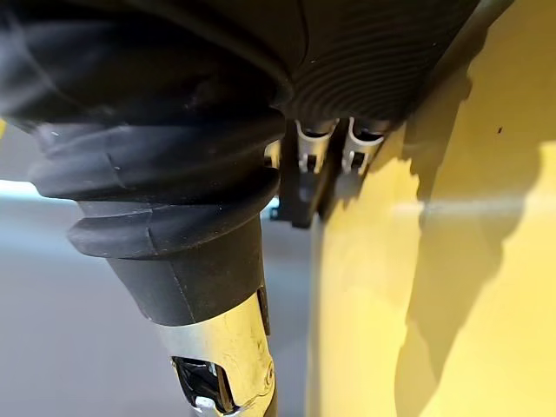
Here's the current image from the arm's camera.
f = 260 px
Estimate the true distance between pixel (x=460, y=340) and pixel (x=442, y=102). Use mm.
88
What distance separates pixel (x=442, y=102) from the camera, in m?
0.104
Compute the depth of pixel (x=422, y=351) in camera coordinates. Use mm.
105
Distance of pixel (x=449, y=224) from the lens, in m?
0.091
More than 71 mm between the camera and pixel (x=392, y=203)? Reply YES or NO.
YES
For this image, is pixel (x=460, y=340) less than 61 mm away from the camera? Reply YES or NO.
NO
